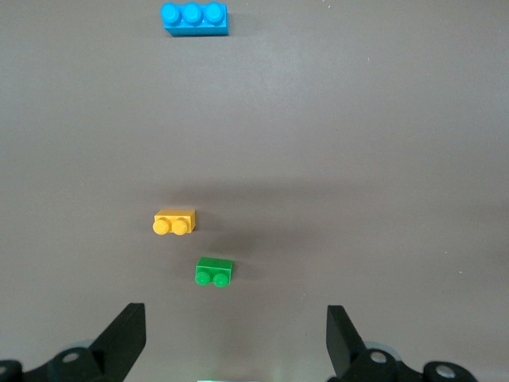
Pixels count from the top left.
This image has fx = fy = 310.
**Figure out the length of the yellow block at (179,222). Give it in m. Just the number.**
0.069

